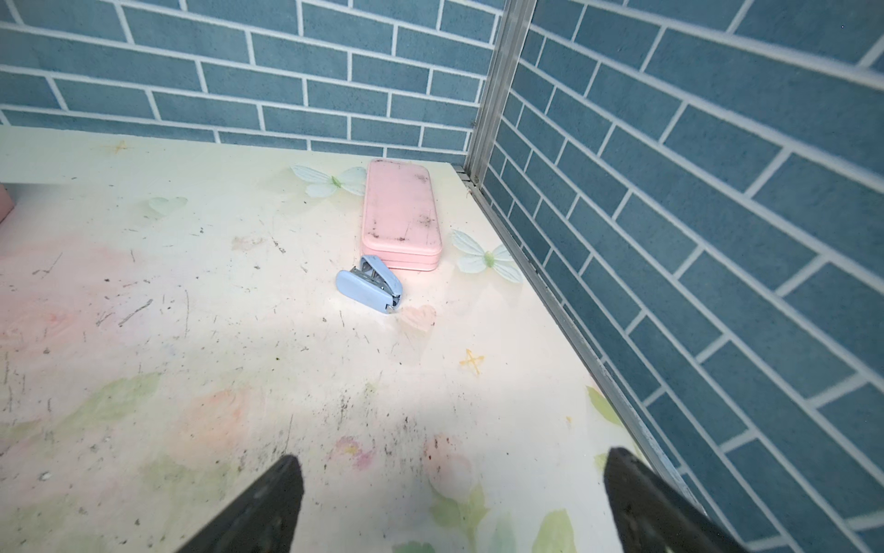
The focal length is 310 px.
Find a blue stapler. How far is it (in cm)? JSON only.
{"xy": [369, 283], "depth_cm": 29.3}
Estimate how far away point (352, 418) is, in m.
0.232
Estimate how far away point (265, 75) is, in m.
0.436
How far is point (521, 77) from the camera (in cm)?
49.7
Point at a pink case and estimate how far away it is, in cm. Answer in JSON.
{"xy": [400, 221], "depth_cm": 36.4}
